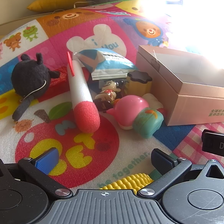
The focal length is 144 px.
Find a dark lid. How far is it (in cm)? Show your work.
Pixel: (139, 76)
Edge pixels: (127, 73), (152, 79)
Apparent span = sqrt((152 - 127)^2 + (79 - 73)^2) = 26 px
Real span: about 4.0 cm
Depth = focal length * real span / apparent span = 144 * 4.0 / 26 = 22.2 cm
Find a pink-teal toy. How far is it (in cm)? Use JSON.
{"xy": [140, 115], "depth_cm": 16.6}
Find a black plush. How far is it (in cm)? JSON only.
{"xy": [31, 78], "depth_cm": 20.7}
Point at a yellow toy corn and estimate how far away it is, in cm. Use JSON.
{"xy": [129, 181], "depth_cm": 9.9}
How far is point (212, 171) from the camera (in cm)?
7.2
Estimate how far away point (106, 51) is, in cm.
25.8
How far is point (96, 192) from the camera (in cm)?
6.1
